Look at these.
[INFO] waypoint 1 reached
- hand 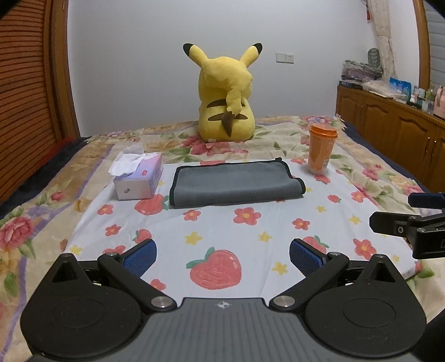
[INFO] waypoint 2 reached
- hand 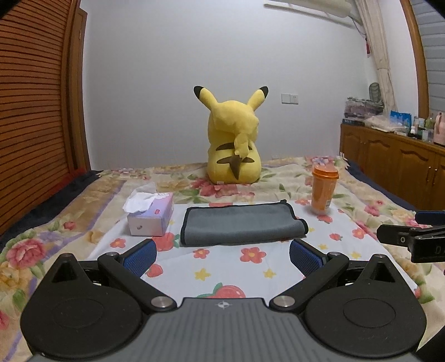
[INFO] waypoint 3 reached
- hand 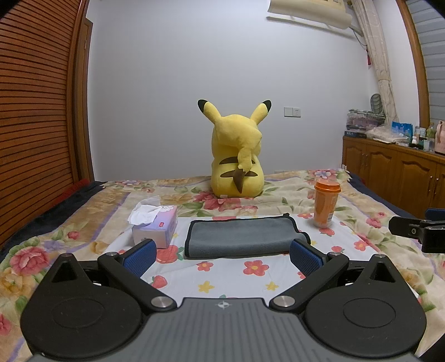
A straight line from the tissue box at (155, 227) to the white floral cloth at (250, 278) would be 24.9cm long.
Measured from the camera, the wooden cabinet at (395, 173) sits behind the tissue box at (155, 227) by 68.6cm.
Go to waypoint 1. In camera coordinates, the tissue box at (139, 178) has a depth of 42.9cm.
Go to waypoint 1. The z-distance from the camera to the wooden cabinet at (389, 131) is 111.2cm.
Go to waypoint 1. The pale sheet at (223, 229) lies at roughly 37.3cm from the camera.
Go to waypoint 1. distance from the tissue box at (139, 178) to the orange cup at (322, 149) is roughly 46.2cm
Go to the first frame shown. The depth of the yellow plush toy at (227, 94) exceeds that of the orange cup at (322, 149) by 22.5cm.
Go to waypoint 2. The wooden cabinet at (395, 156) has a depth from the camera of 111.9cm.
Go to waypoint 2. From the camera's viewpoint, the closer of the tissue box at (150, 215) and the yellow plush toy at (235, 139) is the tissue box.
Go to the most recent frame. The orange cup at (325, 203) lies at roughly 54.4cm from the camera.
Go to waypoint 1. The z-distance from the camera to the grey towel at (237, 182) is 48.2cm.
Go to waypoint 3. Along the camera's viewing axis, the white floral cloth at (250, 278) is 38.3cm out.
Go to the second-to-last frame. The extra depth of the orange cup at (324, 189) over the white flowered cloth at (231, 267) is 15.7cm.
